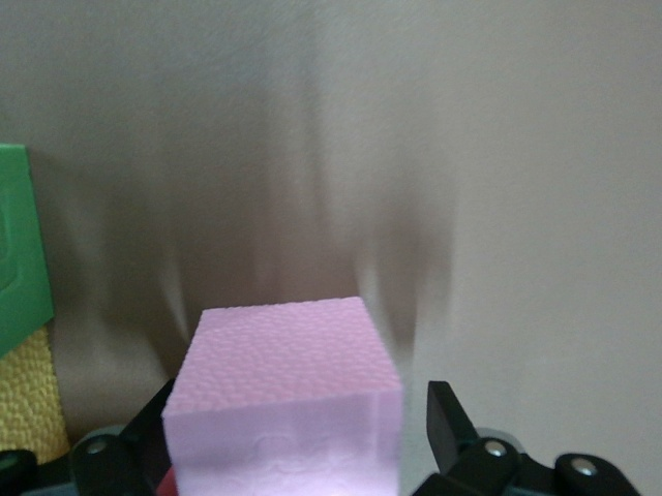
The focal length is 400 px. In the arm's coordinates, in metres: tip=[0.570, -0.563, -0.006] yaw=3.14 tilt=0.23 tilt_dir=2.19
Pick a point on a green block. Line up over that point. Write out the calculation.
Green block: at (26, 304)
Where the gripper would land: (308, 401)
Gap right in the image: about -0.090 m
Gap up in the image: about 0.056 m
Image right, in the arm's axes = (cos(yaw), sin(yaw)) = (cos(3.14), sin(3.14)) = (-1.000, 0.002)
Image up, in the arm's axes = (-sin(yaw), cos(yaw)) = (-0.002, -1.000)
Move = gap right * image right + gap up * image up = -0.090 * (-1.000, 0.002) + 0.056 * (-0.002, -1.000) = (0.090, -0.056) m
Goal = tip + move = (0.570, -0.563) + (0.090, -0.056) = (0.660, -0.619) m
Length of the move = sqrt(0.090^2 + (-0.056)^2) = 0.106 m
Lined up to begin with (within 0.02 m)? 0.106 >= 0.02, so no
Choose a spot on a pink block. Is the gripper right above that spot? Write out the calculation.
Pink block: at (283, 407)
Where the gripper would land: (308, 401)
Gap right in the image: about -0.009 m
Gap up in the image: about 0.042 m
Image right, in the arm's axes = (cos(yaw), sin(yaw)) = (cos(3.14), sin(3.14)) = (-1.000, 0.002)
Image up, in the arm's axes = (-sin(yaw), cos(yaw)) = (-0.002, -1.000)
Move = gap right * image right + gap up * image up = -0.009 * (-1.000, 0.002) + 0.042 * (-0.002, -1.000) = (0.009, -0.042) m
Goal = tip + move = (0.570, -0.563) + (0.009, -0.042) = (0.579, -0.605) m
Length of the move = sqrt(0.009^2 + (-0.042)^2) = 0.043 m
Lined up (within 0.02 m)? 0.043 >= 0.02, so no
